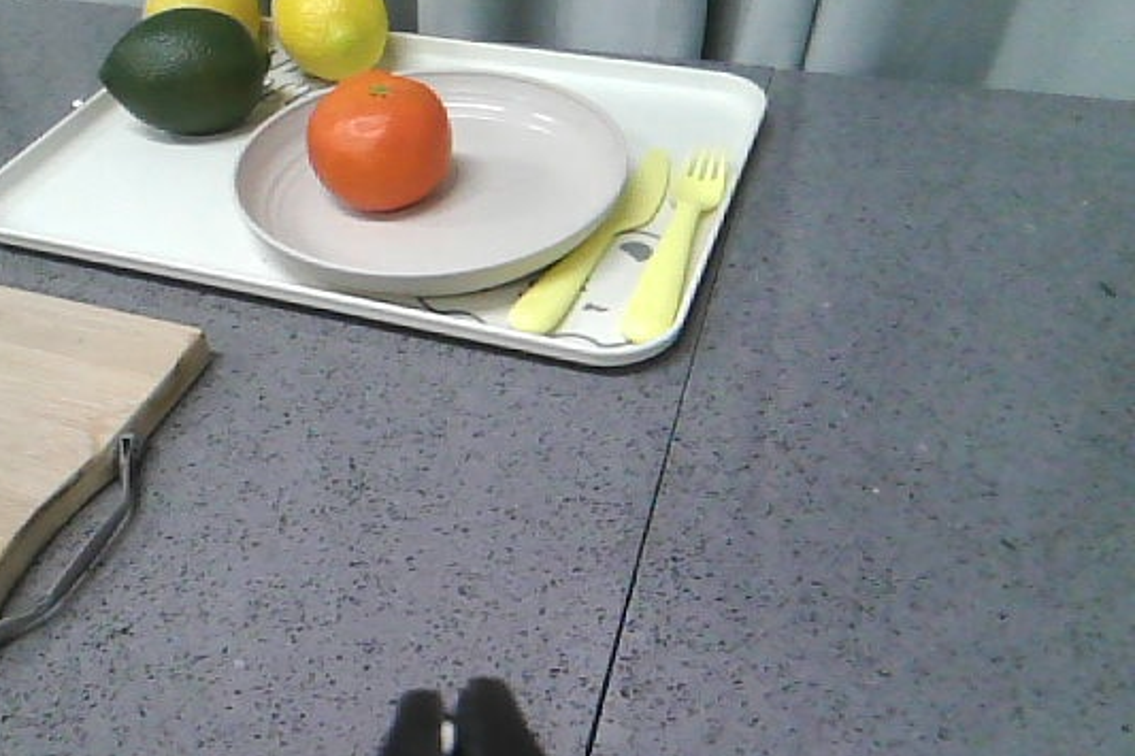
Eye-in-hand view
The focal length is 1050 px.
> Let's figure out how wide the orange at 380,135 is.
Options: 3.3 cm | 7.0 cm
7.0 cm
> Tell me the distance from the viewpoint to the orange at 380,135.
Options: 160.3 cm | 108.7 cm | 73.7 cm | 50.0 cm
50.0 cm
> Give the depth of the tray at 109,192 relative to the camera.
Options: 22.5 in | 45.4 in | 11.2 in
22.5 in
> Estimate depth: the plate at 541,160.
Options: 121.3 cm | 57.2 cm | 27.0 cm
57.2 cm
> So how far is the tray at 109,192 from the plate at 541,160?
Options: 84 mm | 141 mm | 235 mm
235 mm
